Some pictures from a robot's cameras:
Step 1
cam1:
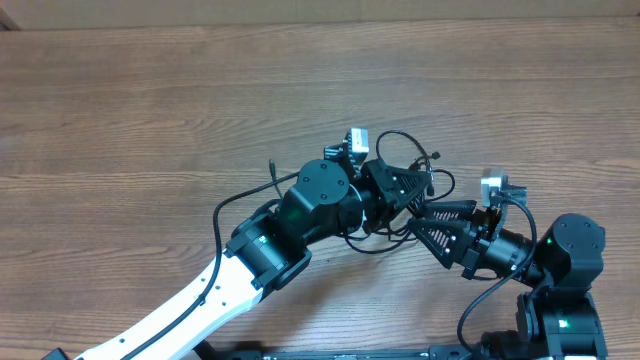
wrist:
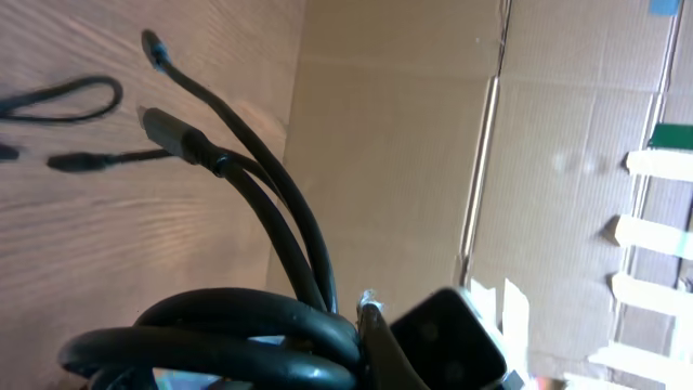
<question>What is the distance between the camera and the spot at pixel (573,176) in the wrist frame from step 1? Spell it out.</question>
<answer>twenty-eight inches</answer>
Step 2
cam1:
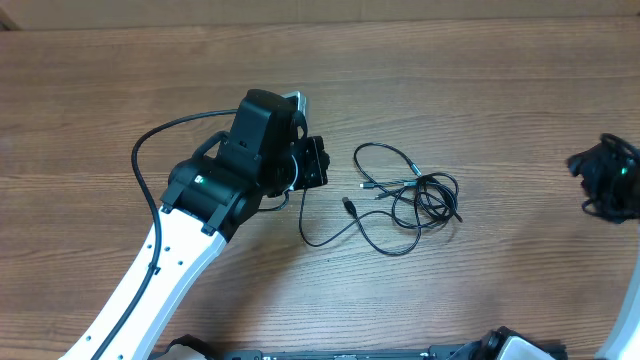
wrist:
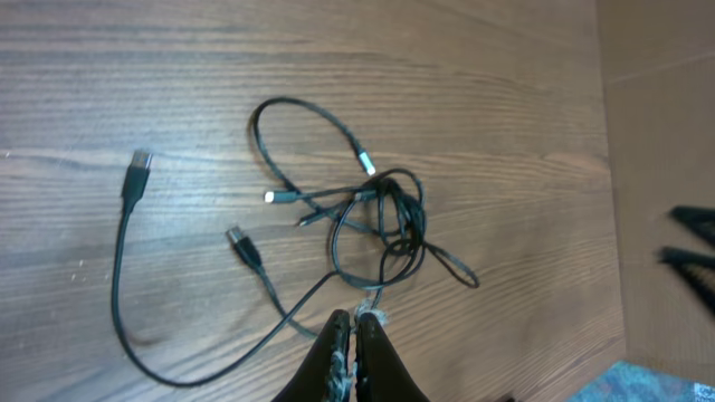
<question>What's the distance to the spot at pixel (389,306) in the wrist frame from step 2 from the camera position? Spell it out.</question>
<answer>seventeen inches</answer>
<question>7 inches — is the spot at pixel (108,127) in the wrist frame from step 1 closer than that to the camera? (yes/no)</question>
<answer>no</answer>
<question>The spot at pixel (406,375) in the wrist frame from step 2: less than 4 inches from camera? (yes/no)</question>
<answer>yes</answer>
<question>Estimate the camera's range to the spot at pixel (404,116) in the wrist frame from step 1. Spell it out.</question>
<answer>thirty inches</answer>
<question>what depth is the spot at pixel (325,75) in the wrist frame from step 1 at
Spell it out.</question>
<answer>thirty-two inches</answer>
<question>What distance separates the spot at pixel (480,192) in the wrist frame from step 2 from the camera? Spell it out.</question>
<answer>twenty-one inches</answer>
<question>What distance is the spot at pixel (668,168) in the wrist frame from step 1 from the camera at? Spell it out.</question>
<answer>twenty-seven inches</answer>
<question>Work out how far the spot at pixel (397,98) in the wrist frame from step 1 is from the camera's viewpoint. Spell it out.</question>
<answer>thirty inches</answer>
